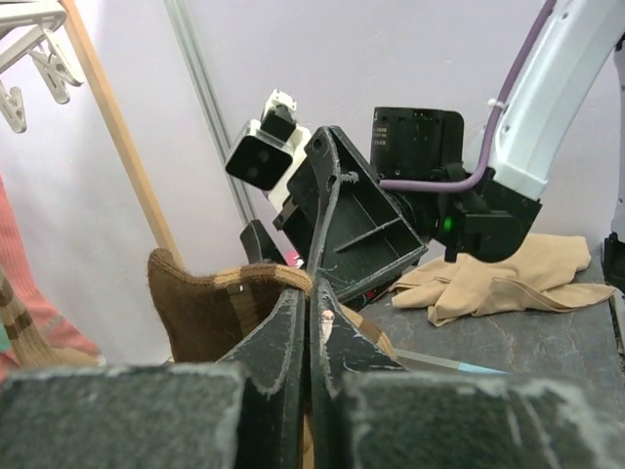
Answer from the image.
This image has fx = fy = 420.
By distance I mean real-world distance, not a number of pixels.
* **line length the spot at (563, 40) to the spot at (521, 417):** 36.8 cm.
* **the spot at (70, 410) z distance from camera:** 3.1 cm.
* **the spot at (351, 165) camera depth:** 25.7 cm.
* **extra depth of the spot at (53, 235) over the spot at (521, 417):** 64.1 cm.
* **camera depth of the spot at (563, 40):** 31.3 cm.
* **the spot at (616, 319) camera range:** 54.1 cm.
